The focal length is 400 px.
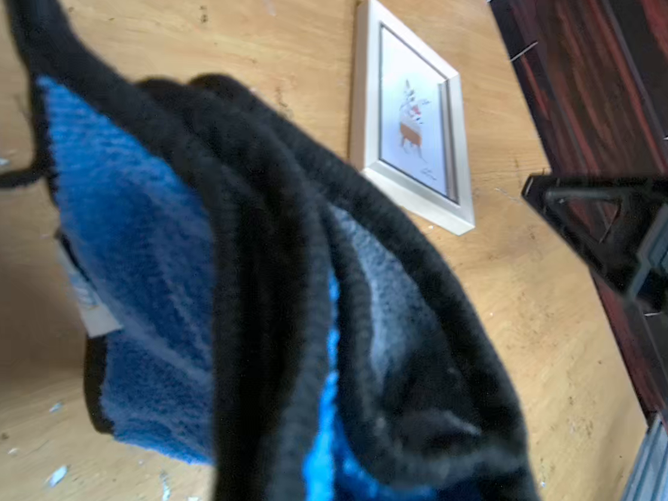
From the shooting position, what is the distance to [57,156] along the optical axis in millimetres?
67

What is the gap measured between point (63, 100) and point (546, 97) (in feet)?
2.40

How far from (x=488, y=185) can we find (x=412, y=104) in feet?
0.48

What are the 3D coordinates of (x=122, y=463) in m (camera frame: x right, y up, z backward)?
(-0.093, -0.088, -0.194)

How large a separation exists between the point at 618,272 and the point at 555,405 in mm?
301

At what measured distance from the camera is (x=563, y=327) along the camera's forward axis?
1.661ft

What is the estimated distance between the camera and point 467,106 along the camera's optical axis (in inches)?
19.85

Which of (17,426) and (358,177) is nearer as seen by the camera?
(358,177)

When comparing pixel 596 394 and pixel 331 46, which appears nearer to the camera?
pixel 331 46

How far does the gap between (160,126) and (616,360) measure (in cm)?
71.8

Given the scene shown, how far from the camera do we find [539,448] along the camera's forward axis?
0.40 m

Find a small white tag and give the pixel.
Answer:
[92,305]

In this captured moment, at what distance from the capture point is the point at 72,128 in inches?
2.52

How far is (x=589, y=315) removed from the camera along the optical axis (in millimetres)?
575

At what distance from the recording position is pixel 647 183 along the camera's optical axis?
0.19 metres

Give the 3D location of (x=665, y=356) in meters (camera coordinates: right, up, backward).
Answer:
(0.507, -0.150, -0.588)

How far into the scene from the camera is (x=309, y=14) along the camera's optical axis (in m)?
0.35

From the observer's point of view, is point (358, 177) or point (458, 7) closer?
point (358, 177)
